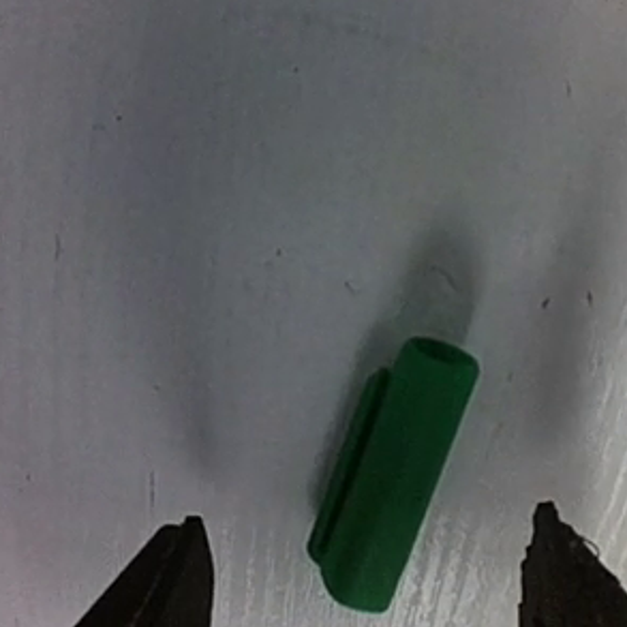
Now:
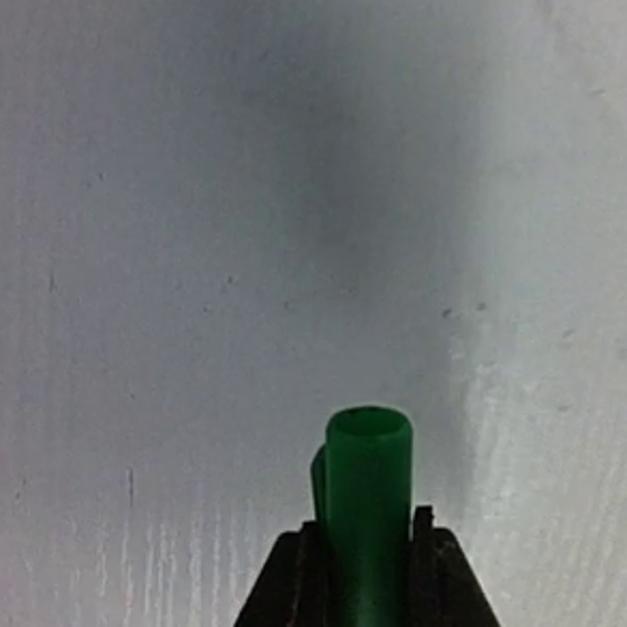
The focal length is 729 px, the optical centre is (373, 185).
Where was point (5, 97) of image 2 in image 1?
[4, 18]
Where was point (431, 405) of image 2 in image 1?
[521, 411]
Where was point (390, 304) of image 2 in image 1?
[477, 290]
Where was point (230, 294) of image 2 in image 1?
[277, 269]
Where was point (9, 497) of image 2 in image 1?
[12, 491]
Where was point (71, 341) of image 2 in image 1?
[82, 318]
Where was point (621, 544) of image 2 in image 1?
out of view
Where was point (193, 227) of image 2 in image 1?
[234, 185]
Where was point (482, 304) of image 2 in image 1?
[589, 294]
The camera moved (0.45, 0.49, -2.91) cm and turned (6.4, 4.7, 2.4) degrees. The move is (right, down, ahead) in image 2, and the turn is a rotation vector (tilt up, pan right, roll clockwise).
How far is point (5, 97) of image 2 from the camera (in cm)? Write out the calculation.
In image 1: (4, 18)
Lens distortion: too large to triangulate
Depth ≈ 12.8 cm
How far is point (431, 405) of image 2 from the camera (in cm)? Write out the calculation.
In image 1: (521, 411)
Lens distortion: too large to triangulate
Depth ≈ 13.6 cm
